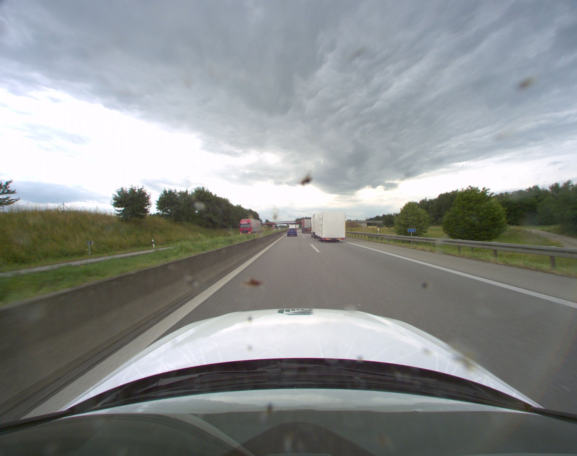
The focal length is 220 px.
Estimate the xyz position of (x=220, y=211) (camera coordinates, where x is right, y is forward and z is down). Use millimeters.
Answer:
(-21346, 64096, -4460)

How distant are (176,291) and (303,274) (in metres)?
3.65

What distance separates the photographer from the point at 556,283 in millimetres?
5276

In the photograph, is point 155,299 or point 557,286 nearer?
point 155,299

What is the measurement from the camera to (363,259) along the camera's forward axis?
983cm

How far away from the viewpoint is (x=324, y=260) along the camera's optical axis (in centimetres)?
977

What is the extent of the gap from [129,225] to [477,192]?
43054 millimetres

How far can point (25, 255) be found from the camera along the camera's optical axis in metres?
15.7

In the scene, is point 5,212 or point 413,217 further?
point 413,217

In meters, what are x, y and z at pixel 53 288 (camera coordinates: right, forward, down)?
(-3.00, 2.72, 0.76)

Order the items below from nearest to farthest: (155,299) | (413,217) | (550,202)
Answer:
(155,299) → (413,217) → (550,202)

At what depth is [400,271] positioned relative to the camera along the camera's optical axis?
6.92m

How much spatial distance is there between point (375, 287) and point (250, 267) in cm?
468

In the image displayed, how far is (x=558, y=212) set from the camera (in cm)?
3735

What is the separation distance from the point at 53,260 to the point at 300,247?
16490 mm

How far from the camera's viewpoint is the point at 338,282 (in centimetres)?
581

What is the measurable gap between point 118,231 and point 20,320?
30688mm

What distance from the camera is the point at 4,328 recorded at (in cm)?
202

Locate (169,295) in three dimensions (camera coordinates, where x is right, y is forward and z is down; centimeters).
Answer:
(-250, 438, 138)

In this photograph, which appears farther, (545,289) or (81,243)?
(81,243)

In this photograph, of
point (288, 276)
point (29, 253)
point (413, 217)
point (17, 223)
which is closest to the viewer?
point (288, 276)

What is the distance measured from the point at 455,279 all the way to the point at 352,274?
2.71 m

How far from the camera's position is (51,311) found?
2.41 m
